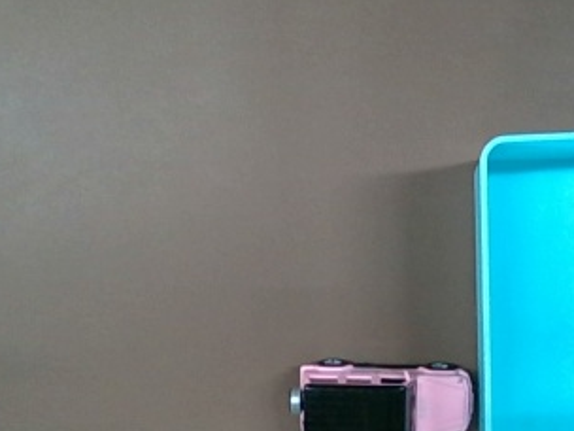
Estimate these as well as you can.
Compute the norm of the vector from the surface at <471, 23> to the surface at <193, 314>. 29.1 centimetres
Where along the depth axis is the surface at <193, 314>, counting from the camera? 55.3 centimetres
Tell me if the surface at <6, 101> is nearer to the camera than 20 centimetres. no
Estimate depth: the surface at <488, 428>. 43.4 centimetres
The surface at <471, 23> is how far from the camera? 51.9 centimetres
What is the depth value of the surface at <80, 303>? 56.2 centimetres
